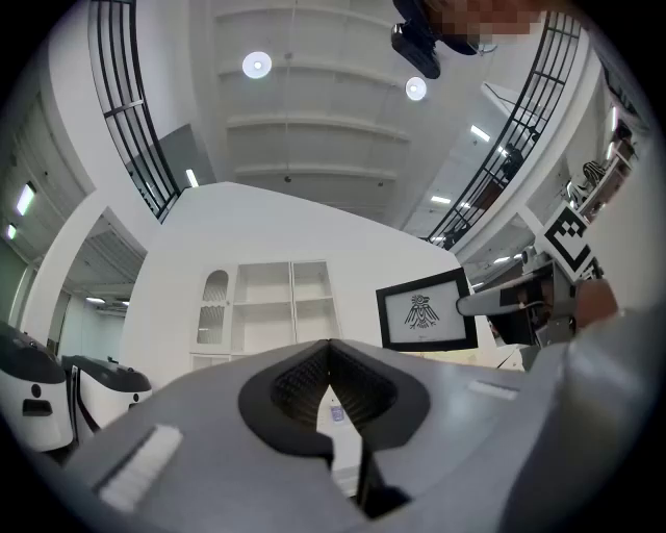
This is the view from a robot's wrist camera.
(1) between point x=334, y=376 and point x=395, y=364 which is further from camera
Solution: point x=334, y=376
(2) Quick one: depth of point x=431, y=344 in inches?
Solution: 7.7
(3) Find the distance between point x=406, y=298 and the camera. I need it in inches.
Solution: 9.6
